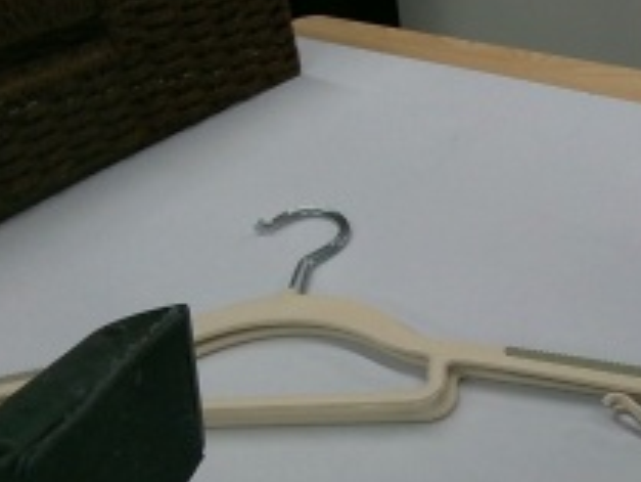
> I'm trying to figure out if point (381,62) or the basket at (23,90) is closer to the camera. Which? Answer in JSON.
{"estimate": "basket at (23,90)"}
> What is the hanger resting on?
The hanger is lying on a white surface.
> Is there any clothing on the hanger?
No, the hanger is bare.
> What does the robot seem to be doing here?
Reaching for a clothes hanger
